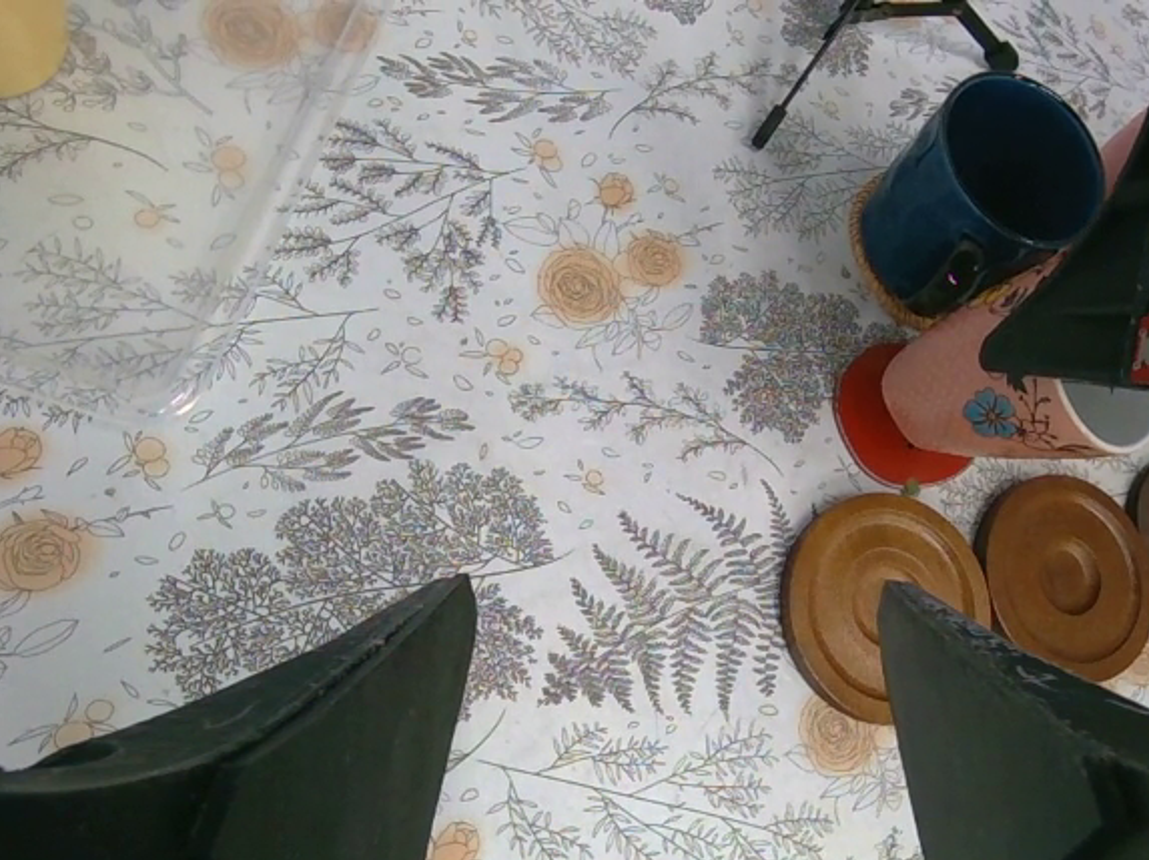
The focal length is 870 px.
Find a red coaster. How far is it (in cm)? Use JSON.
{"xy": [903, 466], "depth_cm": 43.6}
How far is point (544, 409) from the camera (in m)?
0.385
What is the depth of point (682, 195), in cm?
43.4
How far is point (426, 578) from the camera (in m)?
0.352
